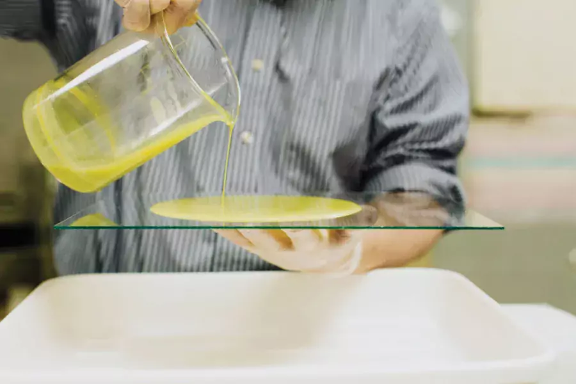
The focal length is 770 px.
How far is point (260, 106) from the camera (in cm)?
80.8
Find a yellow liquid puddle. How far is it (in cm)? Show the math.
Position in the image: (256, 209)
Endpoints: (150, 209), (360, 207)
Size in pixels = sqrt((360 - 150)**2 + (209 - 207)**2) = 210 px
Actual size ~ 17.7 cm
Depth = focal length * actual size / size in pixels = 770 * 17.7 / 210 = 64.9 cm
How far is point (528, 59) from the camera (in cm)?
91.2
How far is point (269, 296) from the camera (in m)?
0.704
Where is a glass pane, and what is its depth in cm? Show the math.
Position in the image: (276, 211)
Endpoints: (55, 227), (503, 227)
Size in pixels = 503 - 55 = 448 px
Actual size ~ 37.5 cm
Depth = focal length * actual size / size in pixels = 770 * 37.5 / 448 = 64.5 cm
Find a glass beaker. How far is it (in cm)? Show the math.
Position in the image: (130, 104)
Endpoints: (34, 150), (228, 58)
Size in pixels = sqrt((228 - 34)**2 + (150 - 58)**2) = 215 px
Actual size ~ 17.0 cm
Depth = focal length * actual size / size in pixels = 770 * 17.0 / 215 = 60.9 cm
